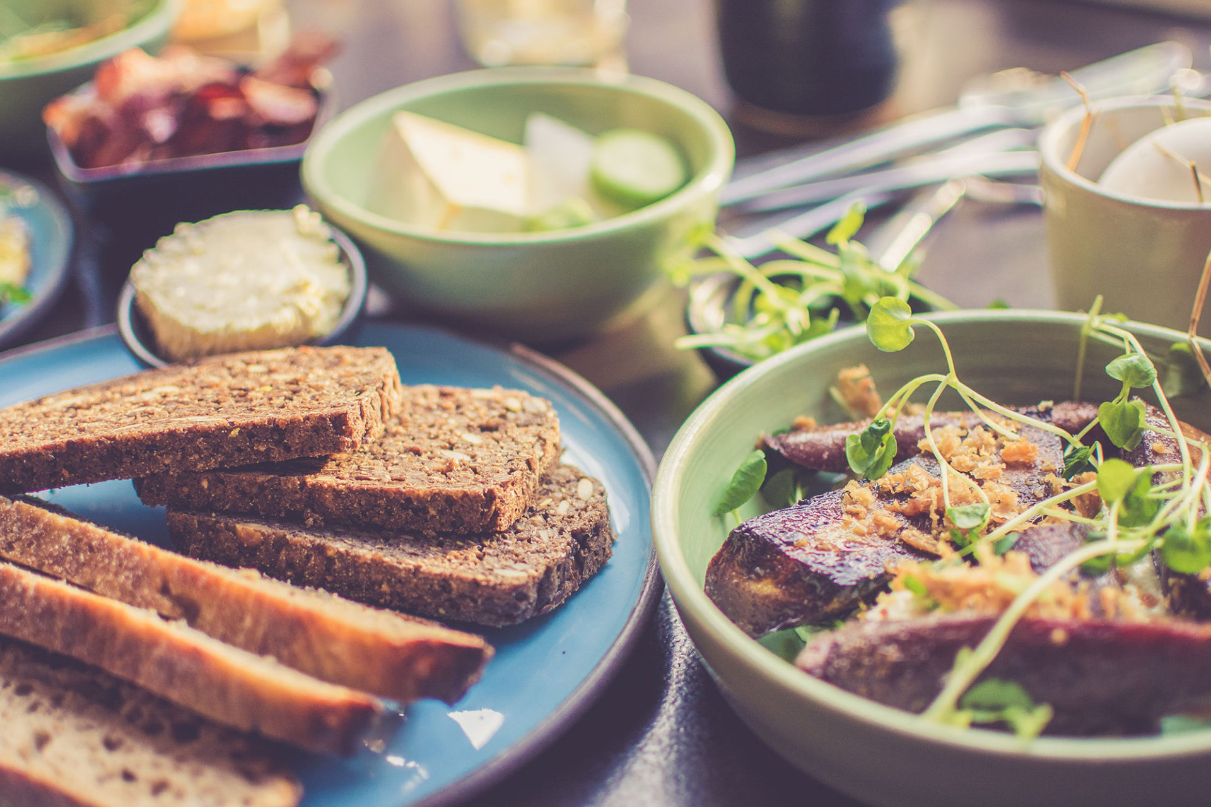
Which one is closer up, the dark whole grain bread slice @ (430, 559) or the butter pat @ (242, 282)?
dark whole grain bread slice
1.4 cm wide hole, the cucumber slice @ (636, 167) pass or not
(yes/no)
no
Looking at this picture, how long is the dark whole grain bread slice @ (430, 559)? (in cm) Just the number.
9.9
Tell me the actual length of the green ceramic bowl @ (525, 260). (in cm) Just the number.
12.0
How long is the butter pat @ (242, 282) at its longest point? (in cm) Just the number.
6.1
